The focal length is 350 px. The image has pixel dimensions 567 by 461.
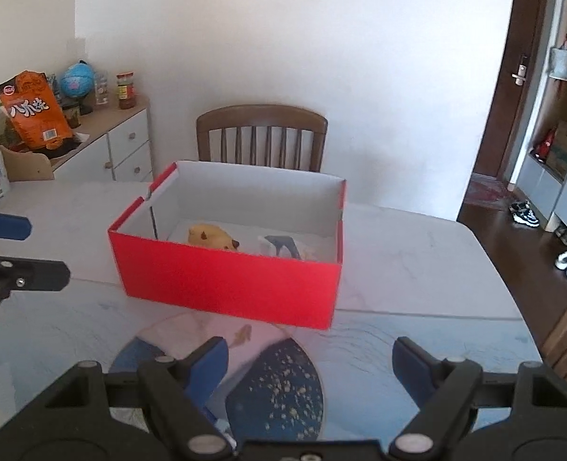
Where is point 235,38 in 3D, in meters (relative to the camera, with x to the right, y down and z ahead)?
(-0.176, -0.664, 1.079)

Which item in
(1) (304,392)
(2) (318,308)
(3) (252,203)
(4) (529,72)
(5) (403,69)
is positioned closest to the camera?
(1) (304,392)

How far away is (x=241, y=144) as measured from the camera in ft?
4.028

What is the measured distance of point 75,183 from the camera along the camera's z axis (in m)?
0.719

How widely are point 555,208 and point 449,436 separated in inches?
109.83

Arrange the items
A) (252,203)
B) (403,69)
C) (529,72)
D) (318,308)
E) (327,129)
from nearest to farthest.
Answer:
(318,308) < (252,203) < (403,69) < (327,129) < (529,72)

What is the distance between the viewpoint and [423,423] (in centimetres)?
5.8

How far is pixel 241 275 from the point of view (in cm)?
37.7

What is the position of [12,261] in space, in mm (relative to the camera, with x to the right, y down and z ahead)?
(-148, 13, 149)

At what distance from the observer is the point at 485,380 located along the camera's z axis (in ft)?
0.258

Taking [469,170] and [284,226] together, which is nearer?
[284,226]

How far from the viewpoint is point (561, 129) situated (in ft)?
6.357

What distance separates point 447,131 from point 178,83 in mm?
1010

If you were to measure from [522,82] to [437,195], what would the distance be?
202.0 cm

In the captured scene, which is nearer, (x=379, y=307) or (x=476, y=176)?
(x=379, y=307)

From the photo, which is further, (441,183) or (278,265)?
(441,183)

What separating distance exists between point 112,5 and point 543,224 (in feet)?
9.780

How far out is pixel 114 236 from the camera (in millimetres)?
379

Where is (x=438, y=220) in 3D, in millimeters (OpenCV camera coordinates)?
(308, -24, 652)

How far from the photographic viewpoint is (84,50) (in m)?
1.105

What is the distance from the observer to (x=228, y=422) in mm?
307

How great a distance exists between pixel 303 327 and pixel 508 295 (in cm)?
34.3

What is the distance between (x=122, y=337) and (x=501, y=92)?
3133 mm
